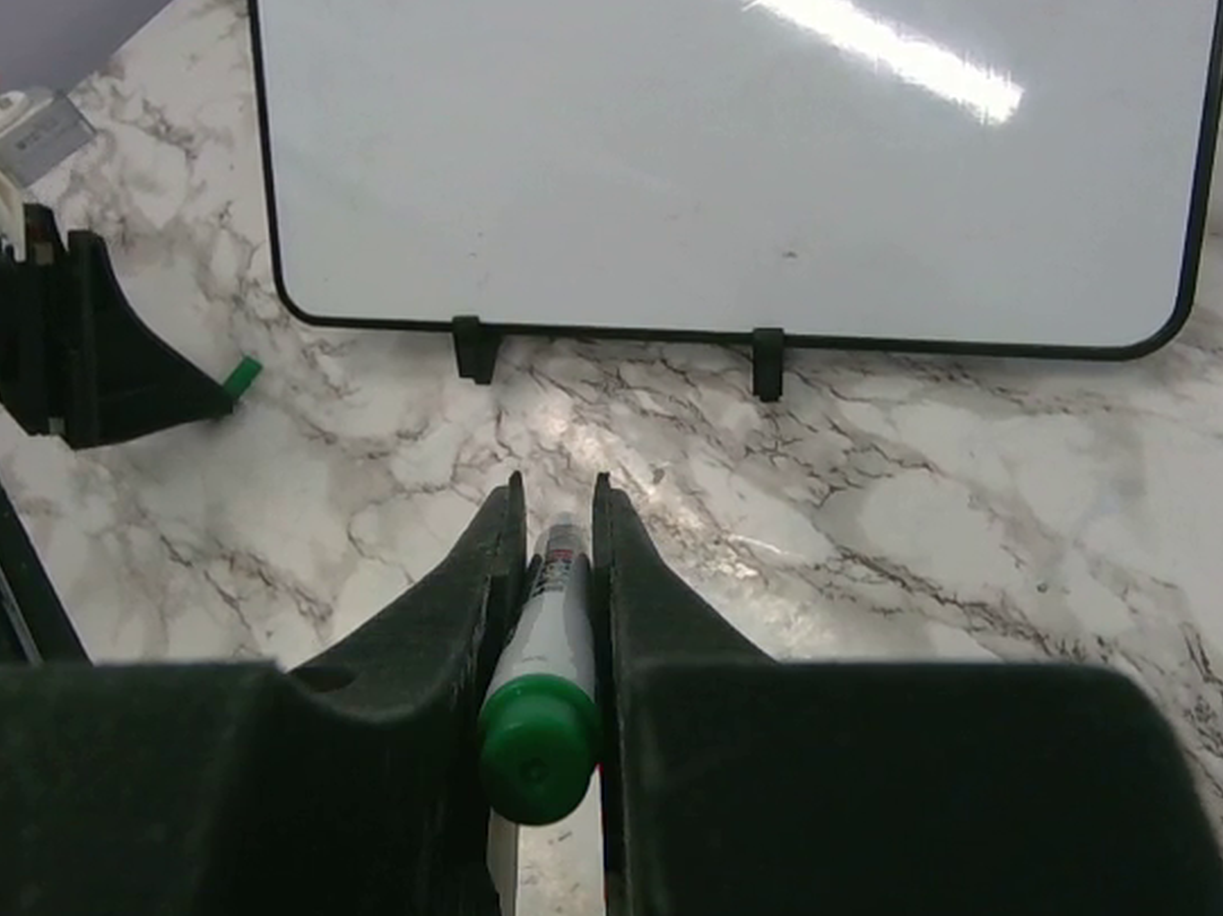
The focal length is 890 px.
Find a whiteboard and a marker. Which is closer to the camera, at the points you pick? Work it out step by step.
Whiteboard: pixel (882, 93), depth ≈ 35.6 cm
Marker: pixel (541, 715), depth ≈ 8.0 cm
Depths: 8.0 < 35.6
Answer: marker
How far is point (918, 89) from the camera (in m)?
0.35
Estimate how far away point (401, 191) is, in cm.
43.0
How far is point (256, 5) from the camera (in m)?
0.43
